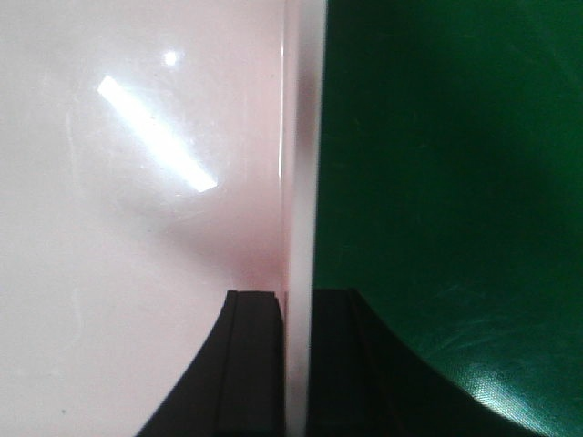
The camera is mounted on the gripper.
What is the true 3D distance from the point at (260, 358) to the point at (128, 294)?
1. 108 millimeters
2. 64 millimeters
1
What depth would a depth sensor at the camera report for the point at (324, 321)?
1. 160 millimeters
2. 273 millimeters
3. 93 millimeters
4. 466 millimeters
3
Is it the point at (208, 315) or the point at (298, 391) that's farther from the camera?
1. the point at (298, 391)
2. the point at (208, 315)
2
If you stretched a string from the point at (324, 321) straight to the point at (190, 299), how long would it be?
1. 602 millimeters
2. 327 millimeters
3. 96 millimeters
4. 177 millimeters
3
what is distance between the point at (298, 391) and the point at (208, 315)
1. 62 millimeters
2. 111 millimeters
2
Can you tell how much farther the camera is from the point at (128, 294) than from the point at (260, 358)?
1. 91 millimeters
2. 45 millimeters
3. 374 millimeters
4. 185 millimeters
1
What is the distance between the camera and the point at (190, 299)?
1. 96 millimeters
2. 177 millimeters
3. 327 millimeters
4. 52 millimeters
2
